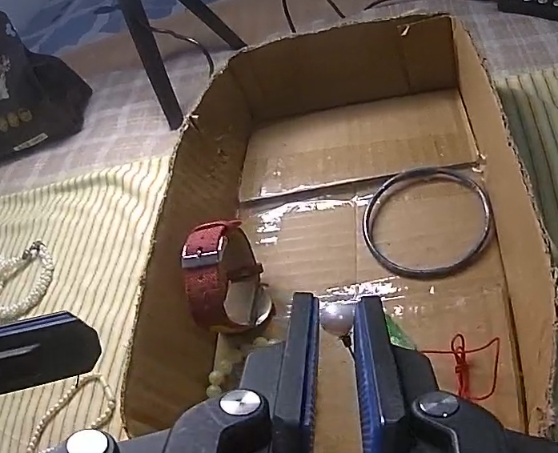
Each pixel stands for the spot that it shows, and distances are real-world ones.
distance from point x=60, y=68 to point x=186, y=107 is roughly 15.6 cm
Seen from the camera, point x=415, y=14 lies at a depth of 28.8 cm.
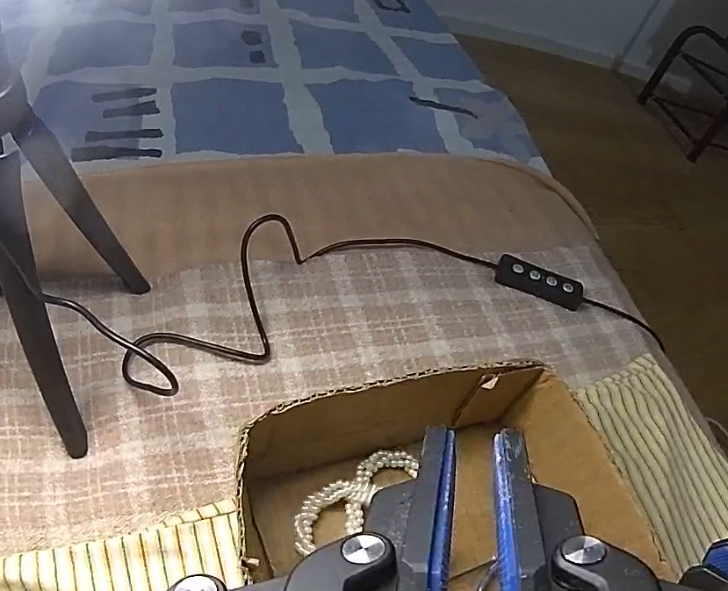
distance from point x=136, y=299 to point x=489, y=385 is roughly 21.6 cm
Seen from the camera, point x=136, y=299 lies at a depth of 31.7 cm.
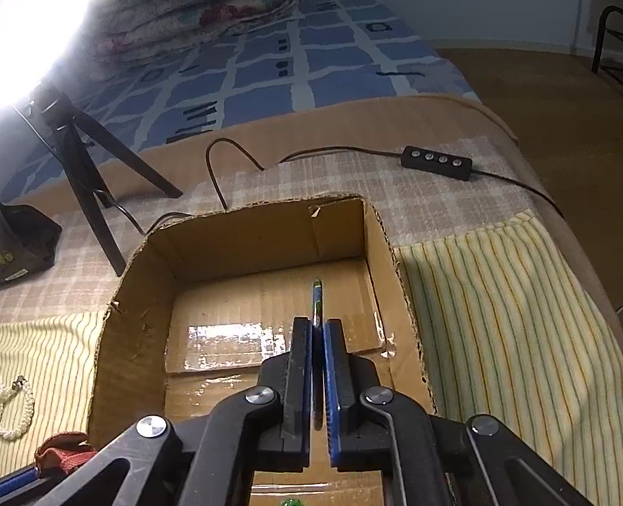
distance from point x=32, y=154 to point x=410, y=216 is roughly 91.4 cm
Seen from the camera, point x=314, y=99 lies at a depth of 47.8 cm.
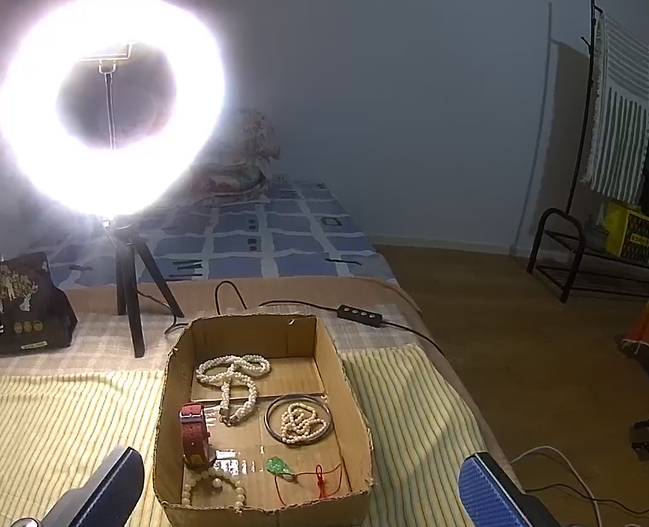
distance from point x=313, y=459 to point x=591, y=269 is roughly 232.2 cm
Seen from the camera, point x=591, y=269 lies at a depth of 194.6 cm.
